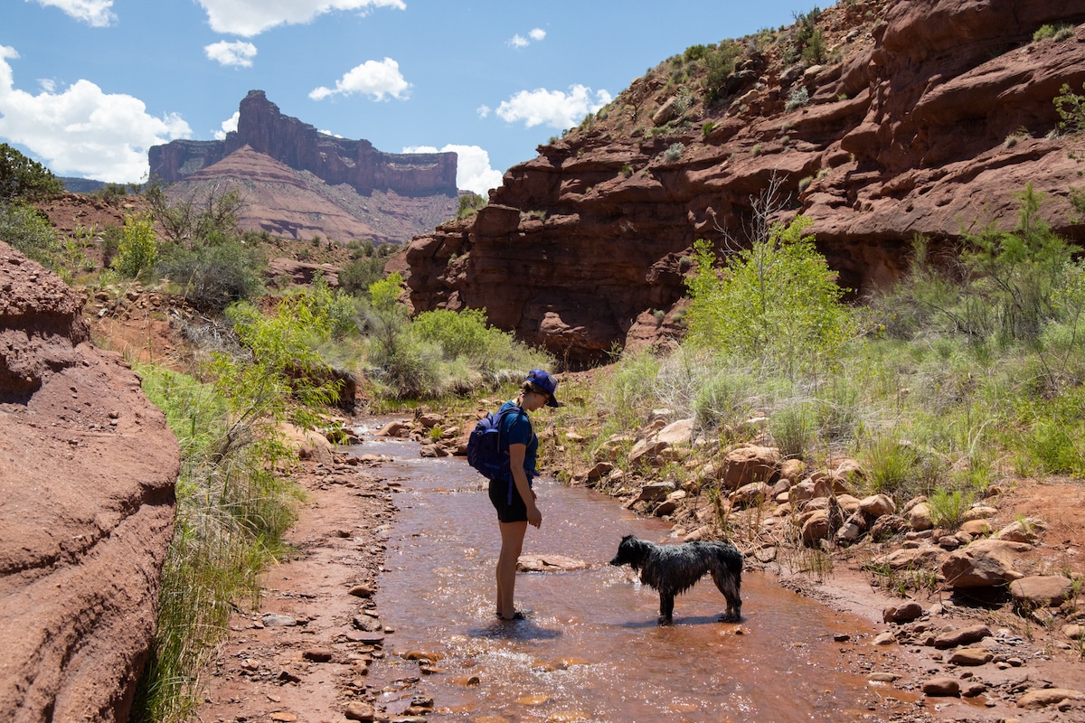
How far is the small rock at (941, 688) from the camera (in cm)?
392.0
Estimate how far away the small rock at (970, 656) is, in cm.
422.3
